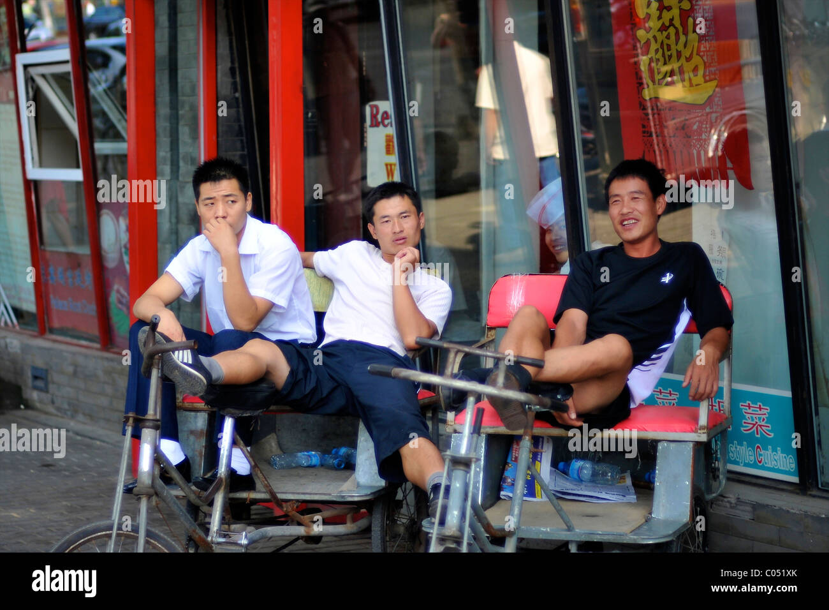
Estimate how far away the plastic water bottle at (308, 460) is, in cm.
907.8
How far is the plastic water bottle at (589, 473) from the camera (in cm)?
853.1
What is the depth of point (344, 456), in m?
9.14
